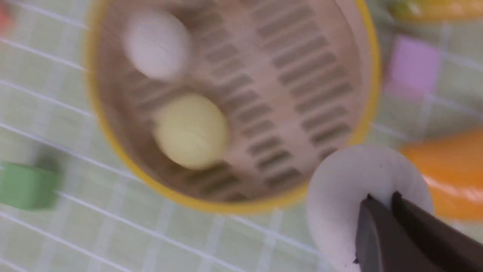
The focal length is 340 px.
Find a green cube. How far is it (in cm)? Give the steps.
Position in the image: (27, 181)
Edges: (23, 209), (31, 166)
Size in pixels = √((31 - 23)² + (209 - 166)²) = 44 px
True size ≈ 3.8 cm
Distance from the camera = focal length · true size / size in pixels = 340 · 3.8 / 44 = 29.4 cm
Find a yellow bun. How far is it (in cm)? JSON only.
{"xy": [191, 132], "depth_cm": 25.1}
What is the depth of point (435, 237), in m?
0.083
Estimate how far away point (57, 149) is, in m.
0.325
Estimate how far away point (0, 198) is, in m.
0.294
